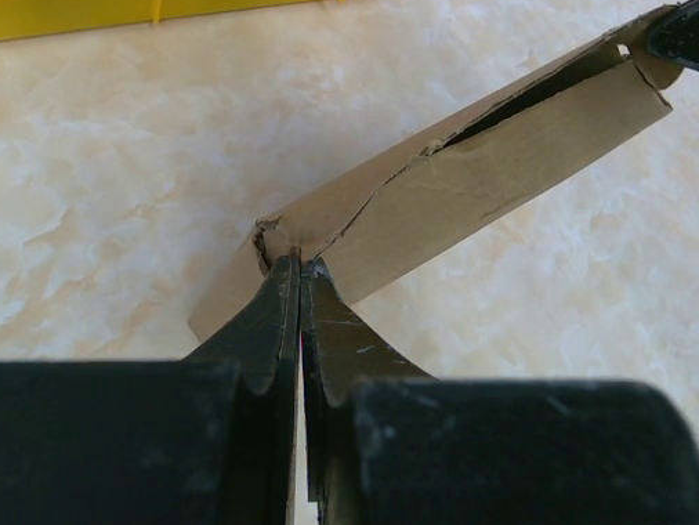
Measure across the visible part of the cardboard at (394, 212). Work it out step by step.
Real size ≈ 23.9 cm
Edge pixels: (191, 324), (668, 64)
Size in the image = √((668 - 191)² + (324 - 64)²) = 543 px
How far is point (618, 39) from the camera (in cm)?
21.4
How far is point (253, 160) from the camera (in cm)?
30.8
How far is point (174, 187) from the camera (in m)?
0.287
